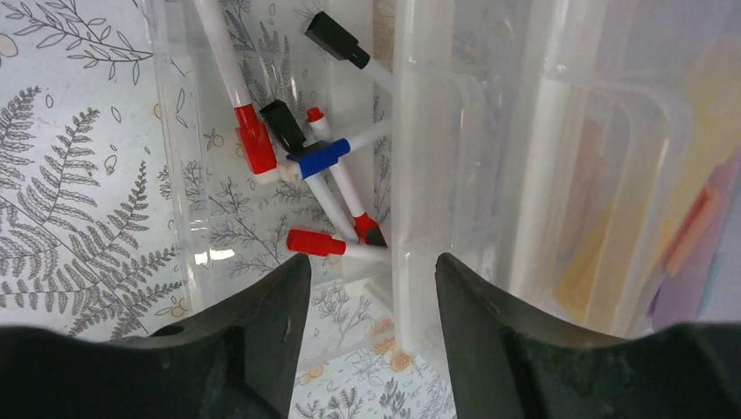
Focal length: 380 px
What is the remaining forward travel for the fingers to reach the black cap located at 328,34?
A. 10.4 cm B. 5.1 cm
A

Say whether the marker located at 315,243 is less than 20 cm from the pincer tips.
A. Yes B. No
A

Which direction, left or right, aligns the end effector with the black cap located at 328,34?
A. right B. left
B

